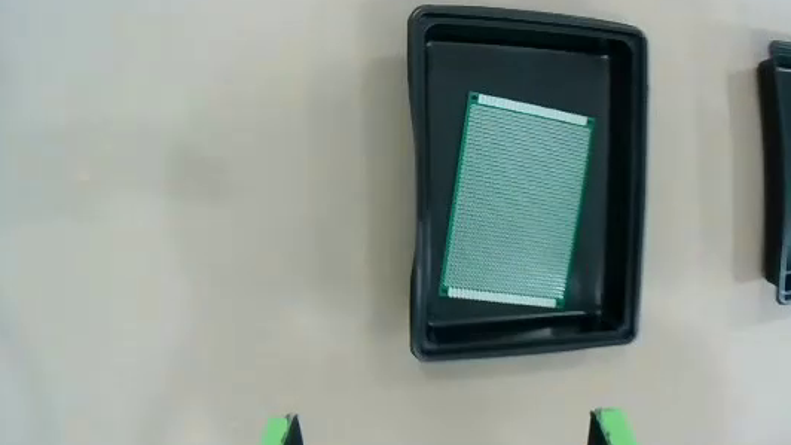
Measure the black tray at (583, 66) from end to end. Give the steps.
Real size ≈ 18.9 cm
Edge pixels: (527, 12), (527, 351)
Apparent size = 351 − 12 = 339 px
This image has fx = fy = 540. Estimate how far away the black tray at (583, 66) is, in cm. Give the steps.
Depth = focal length × real size / apparent size = 540 × 18.9 / 339 = 30.1 cm
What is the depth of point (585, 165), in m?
0.32
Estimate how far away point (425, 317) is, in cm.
31.3
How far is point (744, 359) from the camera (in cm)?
37.6
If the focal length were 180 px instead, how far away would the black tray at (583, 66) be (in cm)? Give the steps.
Depth = focal length × real size / apparent size = 180 × 18.9 / 339 = 10.0 cm
